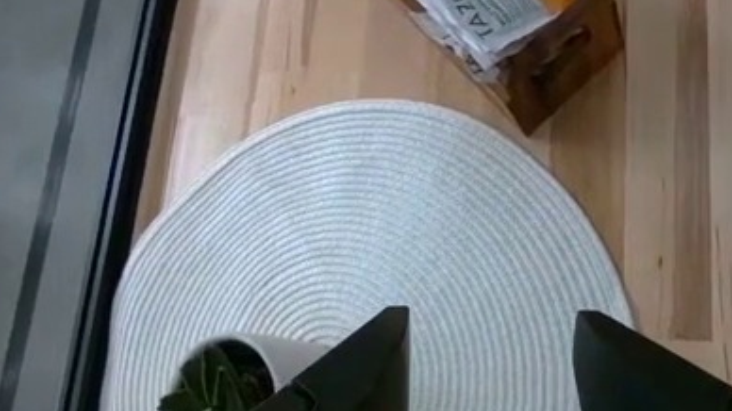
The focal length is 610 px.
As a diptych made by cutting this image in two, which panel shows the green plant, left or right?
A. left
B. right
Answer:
A
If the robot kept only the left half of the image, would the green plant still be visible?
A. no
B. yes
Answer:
B
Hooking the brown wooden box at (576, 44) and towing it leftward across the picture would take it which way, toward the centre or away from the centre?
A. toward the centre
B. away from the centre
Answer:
A
